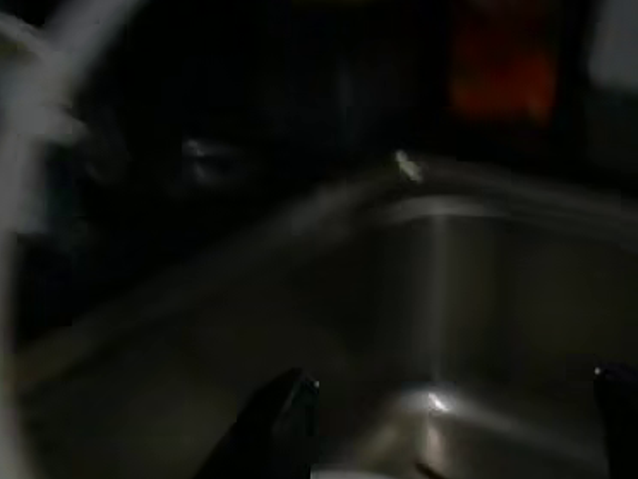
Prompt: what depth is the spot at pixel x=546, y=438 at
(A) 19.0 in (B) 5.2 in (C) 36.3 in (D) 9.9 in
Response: A

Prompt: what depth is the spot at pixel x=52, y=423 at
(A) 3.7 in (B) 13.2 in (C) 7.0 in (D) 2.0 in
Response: B

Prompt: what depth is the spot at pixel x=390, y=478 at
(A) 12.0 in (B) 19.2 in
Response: B

